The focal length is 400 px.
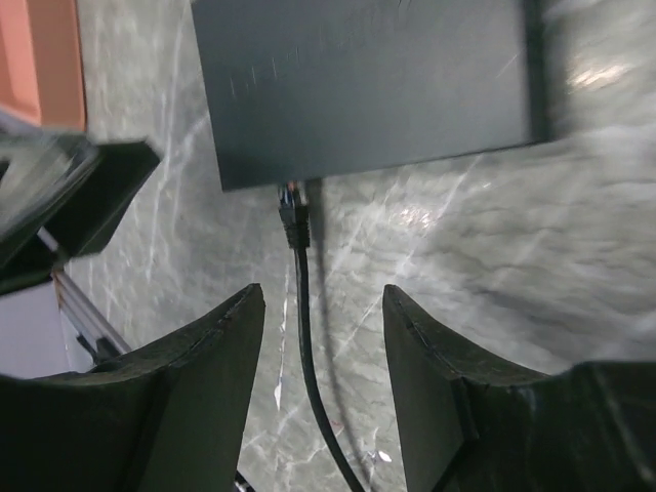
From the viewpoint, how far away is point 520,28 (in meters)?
0.106

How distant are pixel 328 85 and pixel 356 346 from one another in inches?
5.04

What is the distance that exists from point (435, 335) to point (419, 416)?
0.020 meters

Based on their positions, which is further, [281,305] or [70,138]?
[281,305]

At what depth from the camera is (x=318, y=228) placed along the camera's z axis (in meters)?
0.211

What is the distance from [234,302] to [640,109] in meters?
0.129

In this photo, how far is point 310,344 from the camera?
0.218 metres

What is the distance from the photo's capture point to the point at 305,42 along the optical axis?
15.7 centimetres

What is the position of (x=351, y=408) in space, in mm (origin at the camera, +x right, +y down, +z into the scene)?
(8, 91, 223)

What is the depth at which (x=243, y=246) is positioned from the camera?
0.861 feet

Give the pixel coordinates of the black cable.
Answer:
[305, 339]

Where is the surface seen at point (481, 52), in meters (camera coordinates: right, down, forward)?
(0.041, -0.054, 0.113)

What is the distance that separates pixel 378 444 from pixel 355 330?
6.4 cm

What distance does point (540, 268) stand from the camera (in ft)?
0.457

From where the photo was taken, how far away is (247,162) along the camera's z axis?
0.651 feet

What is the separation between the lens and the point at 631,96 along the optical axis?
0.113 metres

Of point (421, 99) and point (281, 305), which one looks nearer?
point (421, 99)

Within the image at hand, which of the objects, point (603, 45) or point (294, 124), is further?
point (294, 124)
